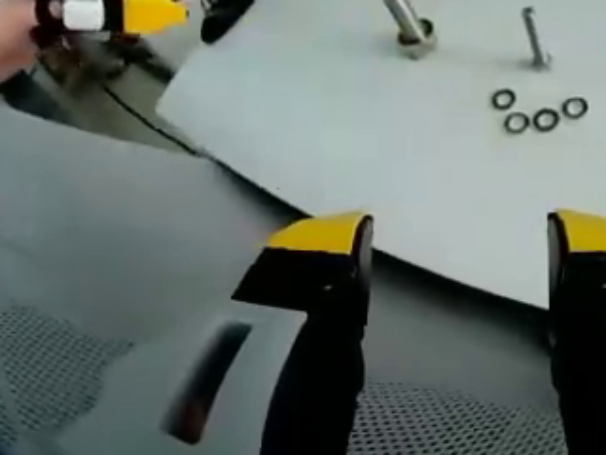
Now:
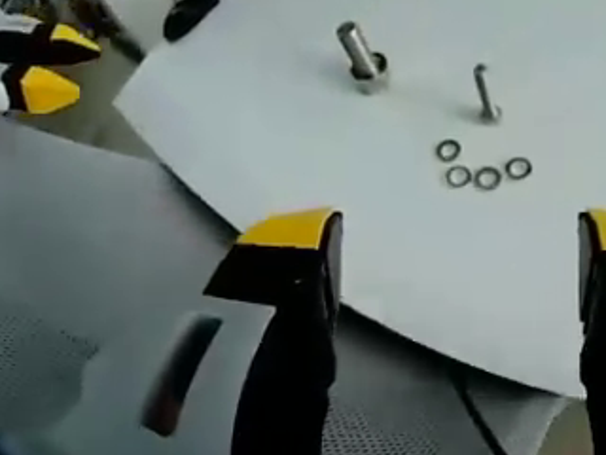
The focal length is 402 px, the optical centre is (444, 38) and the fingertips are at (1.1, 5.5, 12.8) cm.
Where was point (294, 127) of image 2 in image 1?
[345, 101]
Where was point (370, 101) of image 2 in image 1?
[419, 65]
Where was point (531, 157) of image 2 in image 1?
[586, 95]
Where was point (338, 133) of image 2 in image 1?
[390, 100]
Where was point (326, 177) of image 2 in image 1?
[381, 143]
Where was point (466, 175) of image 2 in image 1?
[524, 120]
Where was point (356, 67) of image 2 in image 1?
[404, 33]
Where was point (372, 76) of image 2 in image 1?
[419, 41]
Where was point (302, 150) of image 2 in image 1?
[354, 122]
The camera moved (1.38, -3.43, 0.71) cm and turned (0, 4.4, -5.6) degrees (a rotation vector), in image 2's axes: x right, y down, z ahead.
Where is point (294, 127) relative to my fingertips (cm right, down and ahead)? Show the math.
Match in image 1: (345, 101)
Lens distortion: too large to triangulate
Depth ≈ 34.2 cm
Right of the camera ≈ -13.7 cm
Down from the camera ≈ 8.1 cm
From the fingertips = (right, down, depth) − fingertips = (-13.7, 8.1, 34.2) − (1.1, 5.5, 12.8) = (-14.8, 2.6, 21.4) cm
Would closing now pinch that exact spot? no
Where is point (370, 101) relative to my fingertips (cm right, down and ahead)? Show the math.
Match in image 1: (419, 65)
Lens distortion: small
With the camera's turn undone = (419, 65) rotated by (0, -4.4, 5.6) degrees = (385, 61)
Shift in y = 61 − 101 = -40 px
Pixels from centre = 61 − 38 = 23 px
Depth = (focal length × move down − pixels from centre × move ahead) / shift = (402 × (-3.43) − 23 × 0.71) / (-40) = (-1378.86 − 16.33) / (-40) = -1395.19 / (-40) = 34.9 cm
Right of the camera ≈ -6.6 cm
Down from the camera ≈ 5.6 cm
From the fingertips = (right, down, depth) − fingertips = (-6.6, 5.6, 34.9) − (1.1, 5.5, 12.8) = (-7.7, 0.1, 22.1) cm
Would closing now pinch that exact spot? no
